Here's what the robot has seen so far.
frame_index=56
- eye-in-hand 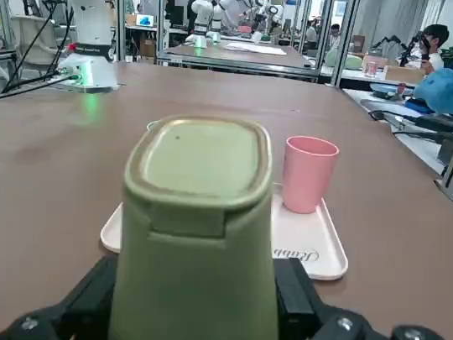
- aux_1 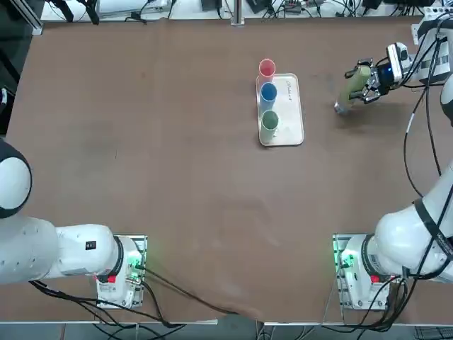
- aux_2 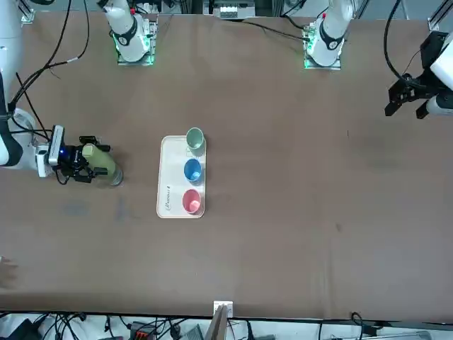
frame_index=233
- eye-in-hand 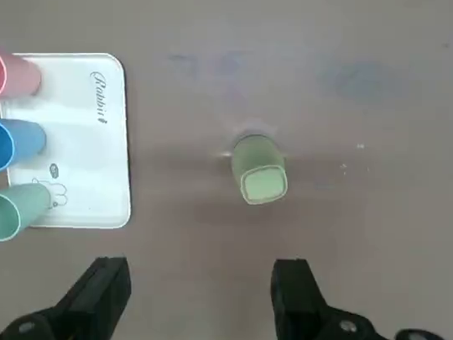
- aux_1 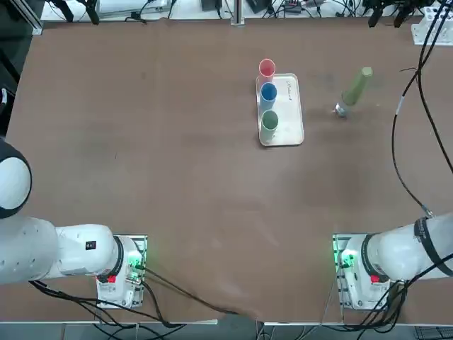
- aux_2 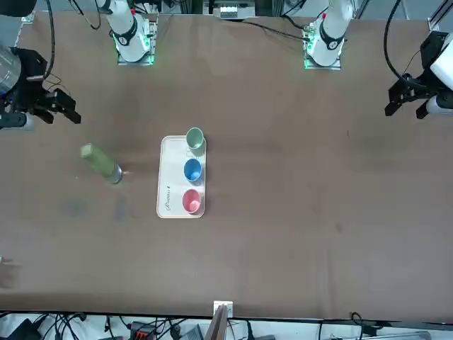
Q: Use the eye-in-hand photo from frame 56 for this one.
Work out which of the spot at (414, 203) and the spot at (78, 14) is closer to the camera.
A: spot at (414, 203)
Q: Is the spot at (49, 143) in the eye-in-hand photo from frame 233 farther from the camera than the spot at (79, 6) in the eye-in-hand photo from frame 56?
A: Nope.
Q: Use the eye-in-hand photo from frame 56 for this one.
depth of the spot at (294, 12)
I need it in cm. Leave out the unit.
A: 496.7
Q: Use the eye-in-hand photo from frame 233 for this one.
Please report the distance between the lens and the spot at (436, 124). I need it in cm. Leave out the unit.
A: 54.2
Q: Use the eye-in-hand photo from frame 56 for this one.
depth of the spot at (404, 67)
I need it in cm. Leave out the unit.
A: 231.8
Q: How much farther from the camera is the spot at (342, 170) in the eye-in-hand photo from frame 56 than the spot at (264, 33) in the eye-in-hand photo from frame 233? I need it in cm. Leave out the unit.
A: 16.0
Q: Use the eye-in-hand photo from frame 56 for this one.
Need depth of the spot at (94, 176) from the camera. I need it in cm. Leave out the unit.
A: 54.8
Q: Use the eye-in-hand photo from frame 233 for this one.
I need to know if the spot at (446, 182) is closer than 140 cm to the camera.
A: Yep.
